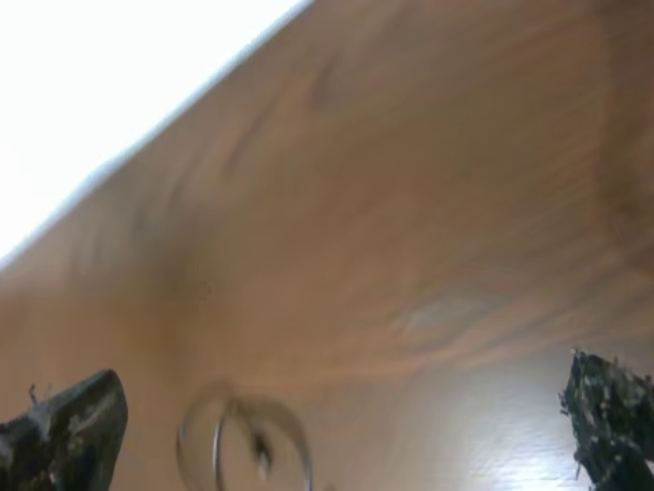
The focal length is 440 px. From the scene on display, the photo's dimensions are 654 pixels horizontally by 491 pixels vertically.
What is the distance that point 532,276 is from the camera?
31.0cm

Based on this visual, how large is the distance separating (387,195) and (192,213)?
0.857 ft

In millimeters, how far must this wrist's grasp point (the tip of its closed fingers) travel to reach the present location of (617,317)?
263

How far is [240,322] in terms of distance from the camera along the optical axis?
0.488 meters

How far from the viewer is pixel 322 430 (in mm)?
429

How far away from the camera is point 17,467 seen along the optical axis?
6.5 cm

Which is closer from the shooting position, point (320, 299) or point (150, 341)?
point (320, 299)

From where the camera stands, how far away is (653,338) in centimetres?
27.0

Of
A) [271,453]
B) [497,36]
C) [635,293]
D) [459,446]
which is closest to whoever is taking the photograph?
[635,293]

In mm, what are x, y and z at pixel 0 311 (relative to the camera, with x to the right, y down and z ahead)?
(-667, 135, 907)

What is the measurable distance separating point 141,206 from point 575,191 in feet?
1.678

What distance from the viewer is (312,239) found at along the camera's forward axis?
424mm

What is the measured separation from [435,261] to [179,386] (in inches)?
15.06

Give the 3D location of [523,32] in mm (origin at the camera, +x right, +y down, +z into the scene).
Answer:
(138, -149, 305)

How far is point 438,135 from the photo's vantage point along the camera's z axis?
346 millimetres

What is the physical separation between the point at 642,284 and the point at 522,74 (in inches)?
6.33

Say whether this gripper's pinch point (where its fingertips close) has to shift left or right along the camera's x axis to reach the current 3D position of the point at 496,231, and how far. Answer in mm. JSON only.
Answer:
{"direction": "right", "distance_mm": 123}

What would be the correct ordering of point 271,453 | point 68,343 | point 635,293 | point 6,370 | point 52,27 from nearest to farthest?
point 635,293, point 52,27, point 271,453, point 68,343, point 6,370

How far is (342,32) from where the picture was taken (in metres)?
0.393

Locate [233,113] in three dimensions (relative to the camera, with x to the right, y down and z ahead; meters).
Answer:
(-0.101, -0.142, 0.480)

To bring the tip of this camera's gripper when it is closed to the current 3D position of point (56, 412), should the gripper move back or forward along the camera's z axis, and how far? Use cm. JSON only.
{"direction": "back", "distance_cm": 2.1}

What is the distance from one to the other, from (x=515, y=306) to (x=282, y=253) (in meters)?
0.226

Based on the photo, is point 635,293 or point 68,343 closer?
point 635,293

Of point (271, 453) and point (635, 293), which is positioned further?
point (271, 453)

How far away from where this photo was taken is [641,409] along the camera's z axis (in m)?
0.072

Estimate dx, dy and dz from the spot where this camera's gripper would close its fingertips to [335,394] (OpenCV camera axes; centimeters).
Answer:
(0.7, 10.6, 32.1)

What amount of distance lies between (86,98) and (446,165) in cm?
38.6
